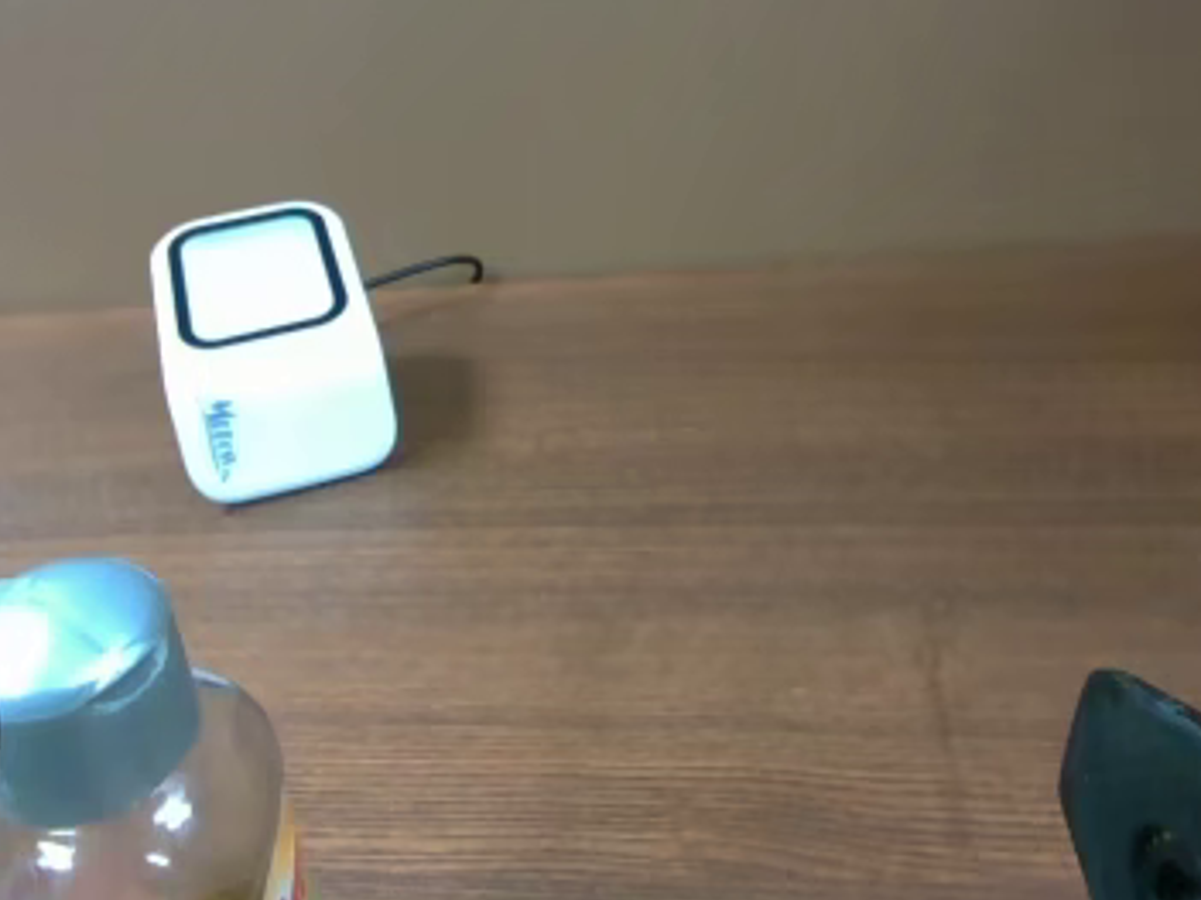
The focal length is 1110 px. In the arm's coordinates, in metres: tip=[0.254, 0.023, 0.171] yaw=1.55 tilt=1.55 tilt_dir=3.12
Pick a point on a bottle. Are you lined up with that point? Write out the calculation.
Bottle: at (141, 833)
Going straight down, the gripper lands: below the picture
Offset right in the picture: about -0.061 m
Offset up in the picture: about 0.038 m
Picture right, in the arm's axes = (cos(yaw), sin(yaw)) = (cos(1.55), sin(1.55)) = (0.021, 1.000)
Picture up, in the arm's axes = (-sin(yaw), cos(yaw)) = (-1.000, 0.021)
Move = offset right * picture right + offset up * picture up = -0.061 * (0.021, 1.000) + 0.038 * (-1.000, 0.021) = (-0.039, -0.060) m
Target = tip + move = (0.254, 0.023) + (-0.039, -0.060) = (0.215, -0.037) m
Distance to move = sqrt((-0.039)^2 + (-0.060)^2) = 0.072 m
Lined up (within 0.02 m)? 0.072 >= 0.02, so no
